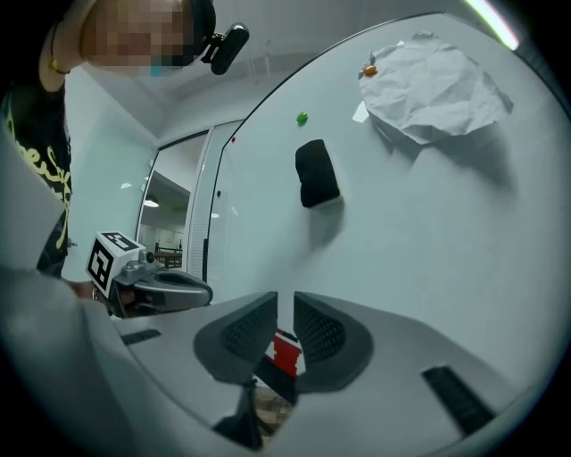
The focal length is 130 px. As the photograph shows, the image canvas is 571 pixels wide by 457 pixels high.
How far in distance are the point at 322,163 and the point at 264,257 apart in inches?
8.26

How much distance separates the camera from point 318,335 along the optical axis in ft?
0.231

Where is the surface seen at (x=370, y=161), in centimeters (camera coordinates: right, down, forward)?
(11.7, -8.8, 15.4)

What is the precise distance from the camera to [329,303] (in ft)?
0.260

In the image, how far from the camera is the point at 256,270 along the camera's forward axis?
11.59 inches

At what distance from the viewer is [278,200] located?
27.5 cm

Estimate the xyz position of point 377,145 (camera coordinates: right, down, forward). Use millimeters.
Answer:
(128, -110, 147)

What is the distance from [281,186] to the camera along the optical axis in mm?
275

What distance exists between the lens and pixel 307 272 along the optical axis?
0.660ft

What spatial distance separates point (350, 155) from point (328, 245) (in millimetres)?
136

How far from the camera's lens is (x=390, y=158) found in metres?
0.135

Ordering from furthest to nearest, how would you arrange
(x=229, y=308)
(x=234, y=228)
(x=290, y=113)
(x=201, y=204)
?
(x=201, y=204) → (x=234, y=228) → (x=290, y=113) → (x=229, y=308)

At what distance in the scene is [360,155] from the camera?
0.538 ft

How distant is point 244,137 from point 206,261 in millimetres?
605

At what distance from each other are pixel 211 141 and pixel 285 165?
134.0cm

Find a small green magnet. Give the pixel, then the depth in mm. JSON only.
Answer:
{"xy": [303, 117], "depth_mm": 248}

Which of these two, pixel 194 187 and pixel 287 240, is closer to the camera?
pixel 287 240

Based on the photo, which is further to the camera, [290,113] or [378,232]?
[290,113]
